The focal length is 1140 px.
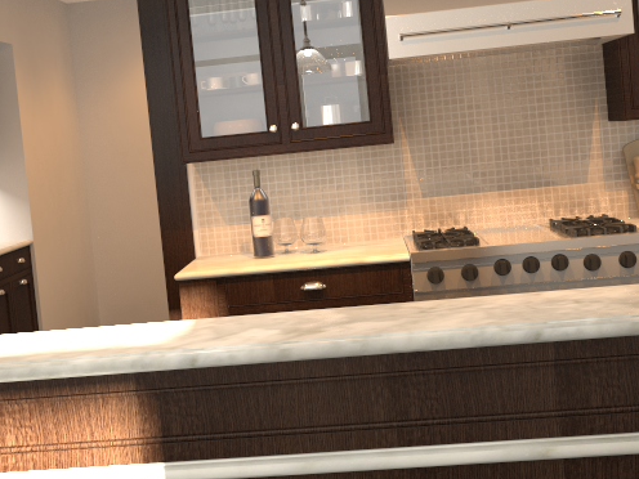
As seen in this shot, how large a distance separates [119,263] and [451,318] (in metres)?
7.09

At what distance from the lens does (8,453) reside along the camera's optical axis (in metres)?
1.87

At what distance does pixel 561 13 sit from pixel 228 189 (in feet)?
5.39

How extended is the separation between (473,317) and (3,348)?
82cm

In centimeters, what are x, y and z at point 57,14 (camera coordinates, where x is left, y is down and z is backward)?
(194, -167, -826)

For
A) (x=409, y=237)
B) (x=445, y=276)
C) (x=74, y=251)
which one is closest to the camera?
(x=445, y=276)

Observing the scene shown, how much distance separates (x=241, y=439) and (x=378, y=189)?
3.32 m

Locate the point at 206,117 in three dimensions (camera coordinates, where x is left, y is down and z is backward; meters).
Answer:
(0.48, -0.52, -4.81)

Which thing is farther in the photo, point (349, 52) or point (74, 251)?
point (74, 251)

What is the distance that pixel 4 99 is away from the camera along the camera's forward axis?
712cm

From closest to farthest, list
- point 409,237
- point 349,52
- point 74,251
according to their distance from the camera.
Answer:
point 349,52
point 409,237
point 74,251

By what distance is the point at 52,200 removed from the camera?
7.72 meters

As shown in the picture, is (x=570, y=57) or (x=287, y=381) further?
(x=570, y=57)

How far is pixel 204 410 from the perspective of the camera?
1856 millimetres

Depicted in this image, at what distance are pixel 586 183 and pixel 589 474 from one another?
133 inches

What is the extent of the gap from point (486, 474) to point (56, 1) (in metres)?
7.11

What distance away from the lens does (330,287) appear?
455 cm

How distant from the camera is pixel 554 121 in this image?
505cm

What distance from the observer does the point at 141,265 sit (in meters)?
8.76

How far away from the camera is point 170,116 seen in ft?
16.7

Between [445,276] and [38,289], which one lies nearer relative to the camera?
[445,276]

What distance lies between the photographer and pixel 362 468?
6.00 ft

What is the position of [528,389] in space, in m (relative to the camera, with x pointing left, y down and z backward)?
(-0.33, 0.23, -1.83)
